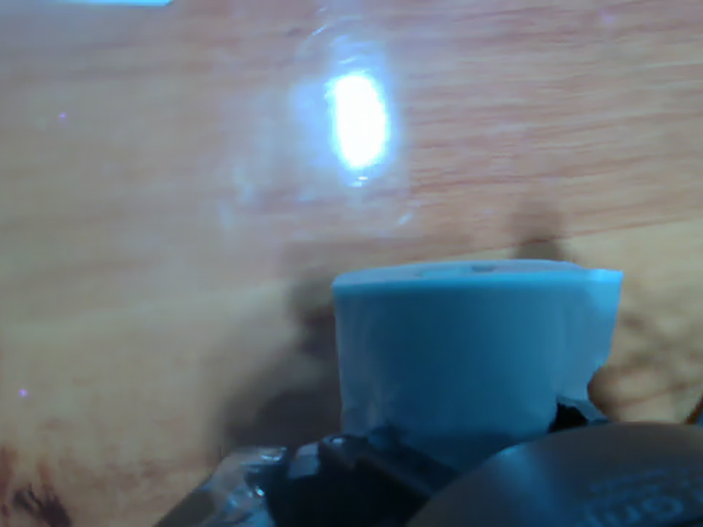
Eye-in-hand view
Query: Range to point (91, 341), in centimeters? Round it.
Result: 35 cm.
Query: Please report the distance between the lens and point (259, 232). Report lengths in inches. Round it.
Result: 14 in.
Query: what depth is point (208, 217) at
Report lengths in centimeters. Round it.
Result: 34 cm.
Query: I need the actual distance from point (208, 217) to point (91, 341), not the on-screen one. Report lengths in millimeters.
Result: 90 mm.
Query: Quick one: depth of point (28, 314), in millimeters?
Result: 345 mm.
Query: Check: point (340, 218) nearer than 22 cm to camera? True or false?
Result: False.
